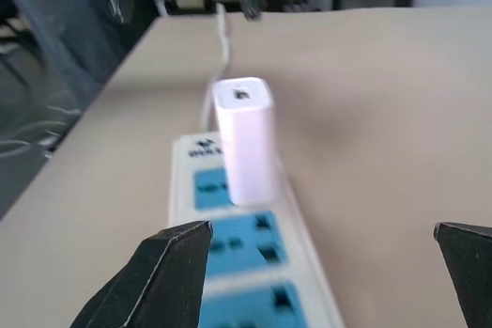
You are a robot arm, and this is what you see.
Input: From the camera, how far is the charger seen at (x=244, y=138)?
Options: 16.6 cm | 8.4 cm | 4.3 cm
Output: 16.6 cm
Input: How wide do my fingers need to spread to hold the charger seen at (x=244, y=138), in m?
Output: 0.024 m
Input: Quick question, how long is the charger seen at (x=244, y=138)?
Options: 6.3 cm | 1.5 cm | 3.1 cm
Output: 6.3 cm
